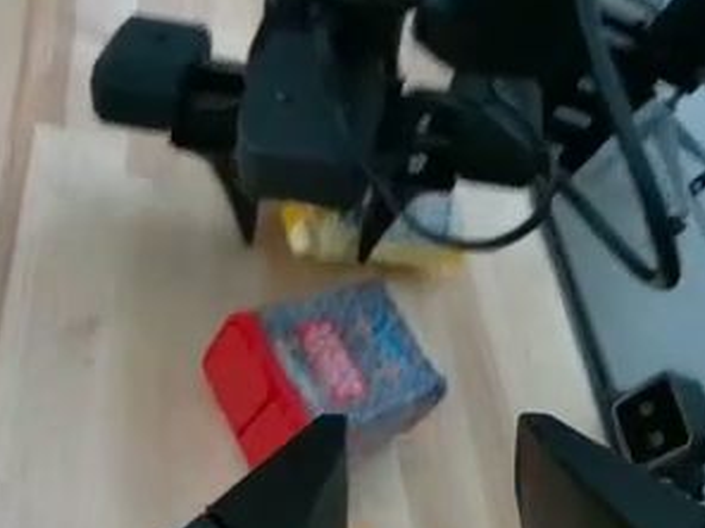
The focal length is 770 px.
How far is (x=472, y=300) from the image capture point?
0.447 m

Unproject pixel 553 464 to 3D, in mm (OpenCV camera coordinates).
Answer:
(23, 23, 88)

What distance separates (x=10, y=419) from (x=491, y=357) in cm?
24.7

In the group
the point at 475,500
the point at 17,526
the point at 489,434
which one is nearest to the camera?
the point at 17,526

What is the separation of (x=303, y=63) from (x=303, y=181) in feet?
0.150

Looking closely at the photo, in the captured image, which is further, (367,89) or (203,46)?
(203,46)

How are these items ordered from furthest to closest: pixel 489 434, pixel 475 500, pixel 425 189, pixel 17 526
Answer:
pixel 489 434 > pixel 475 500 > pixel 425 189 > pixel 17 526

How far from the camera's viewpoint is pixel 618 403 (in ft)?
1.393

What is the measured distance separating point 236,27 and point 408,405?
11.49 inches

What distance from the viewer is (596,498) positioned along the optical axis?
0.252 ft

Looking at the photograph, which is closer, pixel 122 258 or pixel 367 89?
pixel 367 89

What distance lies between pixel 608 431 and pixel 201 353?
0.766ft

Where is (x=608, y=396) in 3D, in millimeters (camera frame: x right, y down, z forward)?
(149, 77, 440)

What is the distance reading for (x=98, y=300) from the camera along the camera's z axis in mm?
334

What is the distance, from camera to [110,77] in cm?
31.6

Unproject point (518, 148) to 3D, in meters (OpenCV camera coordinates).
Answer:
(0.068, -0.047, 0.318)

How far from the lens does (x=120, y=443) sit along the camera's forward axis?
29.9 cm

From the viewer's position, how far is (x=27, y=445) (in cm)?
28.3

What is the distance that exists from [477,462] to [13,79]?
296 millimetres

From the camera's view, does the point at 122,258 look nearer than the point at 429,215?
Yes

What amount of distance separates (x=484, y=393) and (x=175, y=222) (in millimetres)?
182

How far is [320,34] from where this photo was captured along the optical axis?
0.924 ft

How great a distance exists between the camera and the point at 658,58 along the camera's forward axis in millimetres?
763
